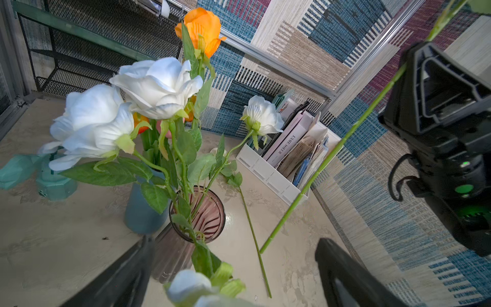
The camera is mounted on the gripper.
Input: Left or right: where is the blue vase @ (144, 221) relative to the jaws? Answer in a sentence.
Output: From the hand's current position, the blue vase @ (144, 221) is to the left.
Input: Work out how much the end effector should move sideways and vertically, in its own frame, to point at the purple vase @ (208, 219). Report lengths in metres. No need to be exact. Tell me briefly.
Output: Go 0.05 metres left and 0.17 metres down.
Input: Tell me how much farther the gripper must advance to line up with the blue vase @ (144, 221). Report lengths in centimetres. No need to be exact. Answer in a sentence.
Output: For the fingertips to be even with the blue vase @ (144, 221), the arm must advance 21 centimetres.
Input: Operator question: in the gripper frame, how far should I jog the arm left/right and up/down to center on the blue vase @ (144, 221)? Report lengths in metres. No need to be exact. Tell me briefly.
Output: Move 0.20 metres left and 0.21 metres down.
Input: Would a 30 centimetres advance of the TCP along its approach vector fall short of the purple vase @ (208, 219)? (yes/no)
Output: no
